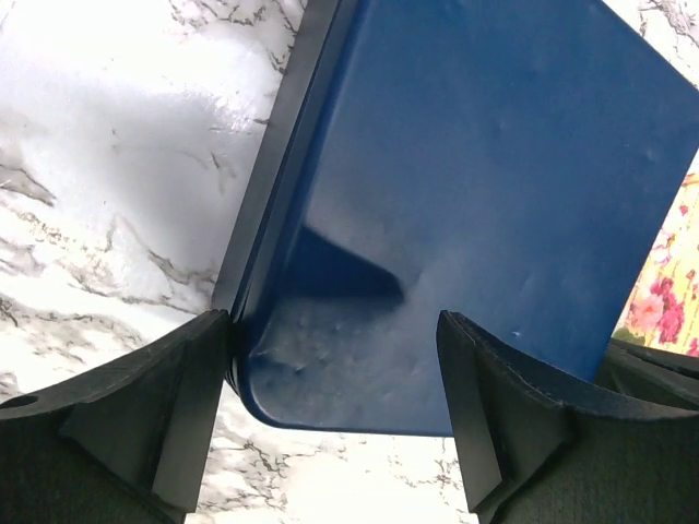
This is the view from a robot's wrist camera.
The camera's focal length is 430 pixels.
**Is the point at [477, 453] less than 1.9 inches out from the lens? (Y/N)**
N.

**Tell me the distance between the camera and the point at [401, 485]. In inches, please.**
11.4

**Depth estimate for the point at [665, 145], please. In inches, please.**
7.8

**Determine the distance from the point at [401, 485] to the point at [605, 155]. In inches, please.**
9.3

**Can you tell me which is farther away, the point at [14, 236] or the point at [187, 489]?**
point at [14, 236]

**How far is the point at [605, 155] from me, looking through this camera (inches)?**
7.3

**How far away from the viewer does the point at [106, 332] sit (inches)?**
7.5

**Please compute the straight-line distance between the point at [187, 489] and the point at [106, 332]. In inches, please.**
4.3

